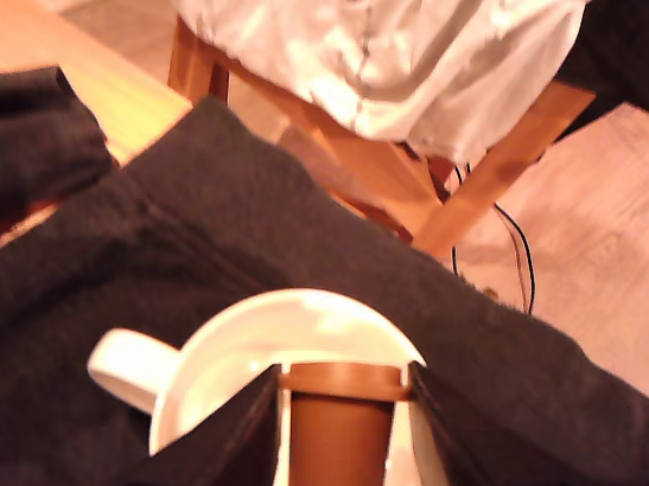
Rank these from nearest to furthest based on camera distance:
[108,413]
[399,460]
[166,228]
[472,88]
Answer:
[399,460], [108,413], [166,228], [472,88]

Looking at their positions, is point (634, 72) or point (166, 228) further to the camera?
point (634, 72)

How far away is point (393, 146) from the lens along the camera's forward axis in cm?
43.9

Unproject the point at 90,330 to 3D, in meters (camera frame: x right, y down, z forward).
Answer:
(-0.095, 0.036, 0.217)

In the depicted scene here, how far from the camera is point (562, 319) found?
1169 mm

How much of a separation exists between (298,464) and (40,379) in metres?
0.140

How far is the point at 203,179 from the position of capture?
0.251m

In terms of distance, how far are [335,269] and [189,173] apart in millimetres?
81

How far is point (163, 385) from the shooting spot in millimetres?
151

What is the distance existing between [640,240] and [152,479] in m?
1.489

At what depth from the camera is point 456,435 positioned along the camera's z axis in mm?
89

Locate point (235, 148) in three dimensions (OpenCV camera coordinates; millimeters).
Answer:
(-44, -46, 263)

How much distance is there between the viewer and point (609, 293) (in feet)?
4.038

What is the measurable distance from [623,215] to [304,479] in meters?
1.462

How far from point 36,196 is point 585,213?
1.340 meters

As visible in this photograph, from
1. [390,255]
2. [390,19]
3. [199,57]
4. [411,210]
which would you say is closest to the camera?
[390,255]

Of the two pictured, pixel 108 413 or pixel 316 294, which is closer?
pixel 316 294

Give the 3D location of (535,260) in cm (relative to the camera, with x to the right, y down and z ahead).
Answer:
(48.3, 4.0, 123.1)

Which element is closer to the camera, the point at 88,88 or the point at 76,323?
the point at 76,323

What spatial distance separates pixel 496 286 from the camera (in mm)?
1177

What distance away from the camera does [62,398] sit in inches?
8.00

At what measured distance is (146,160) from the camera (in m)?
0.248

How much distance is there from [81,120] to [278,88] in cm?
24.2
